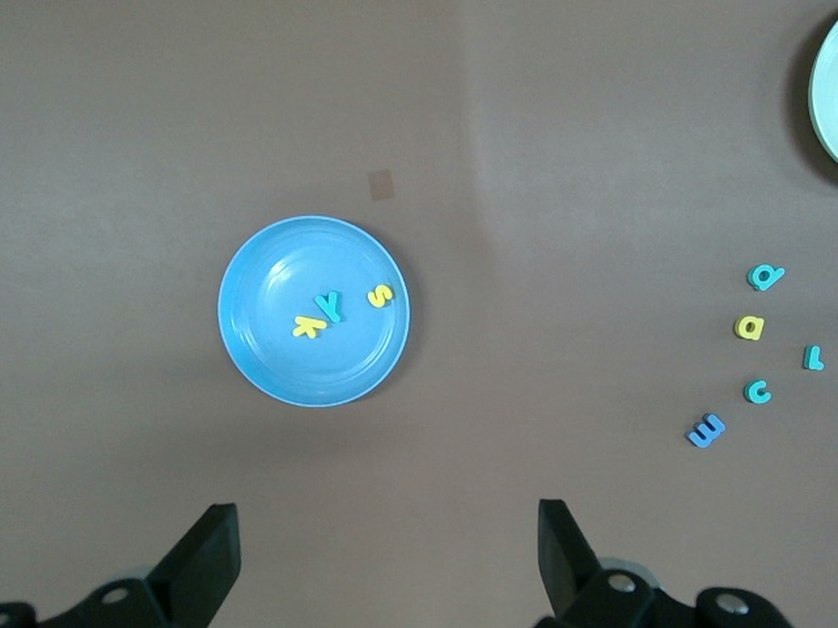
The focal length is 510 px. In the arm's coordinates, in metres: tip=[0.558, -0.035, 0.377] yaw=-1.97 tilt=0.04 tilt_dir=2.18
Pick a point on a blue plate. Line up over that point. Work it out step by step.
Blue plate: pixel (282, 369)
Going straight down, the gripper lands at: (421, 333)
Offset right in the picture ≈ -0.151 m
Offset up in the picture ≈ -0.036 m
Picture right, in the arm's axes = (cos(yaw), sin(yaw)) = (cos(-1.97), sin(-1.97)) = (-0.389, -0.921)
Picture up, in the arm's axes = (-sin(yaw), cos(yaw)) = (0.921, -0.389)
Move = offset right * picture right + offset up * picture up = -0.151 * (-0.389, -0.921) + (-0.036) * (0.921, -0.389) = (0.026, 0.153) m
Goal = tip + move = (0.558, -0.035) + (0.026, 0.153) = (0.584, 0.118) m
Length of the move = sqrt(0.026^2 + 0.153^2) = 0.155 m
Lined up already (within 0.02 m)? 0.155 >= 0.02, so no
